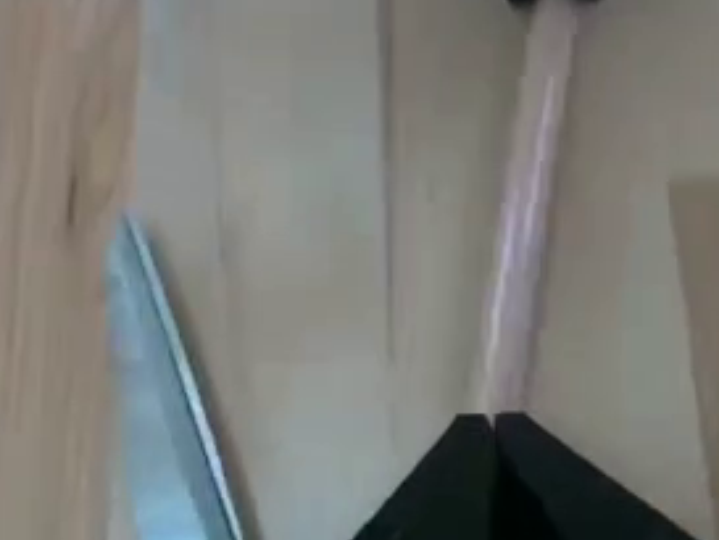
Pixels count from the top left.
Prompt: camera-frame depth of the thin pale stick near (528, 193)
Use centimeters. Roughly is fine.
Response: 13 centimeters

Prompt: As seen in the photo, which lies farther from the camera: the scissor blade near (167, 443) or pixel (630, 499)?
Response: the scissor blade near (167, 443)

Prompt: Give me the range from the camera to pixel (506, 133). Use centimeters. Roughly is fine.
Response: 14 centimeters

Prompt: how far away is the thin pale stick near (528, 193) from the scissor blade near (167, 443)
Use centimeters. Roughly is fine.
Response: 7 centimeters

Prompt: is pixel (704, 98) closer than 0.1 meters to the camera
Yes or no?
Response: no

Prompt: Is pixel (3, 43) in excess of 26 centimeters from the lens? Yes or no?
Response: no

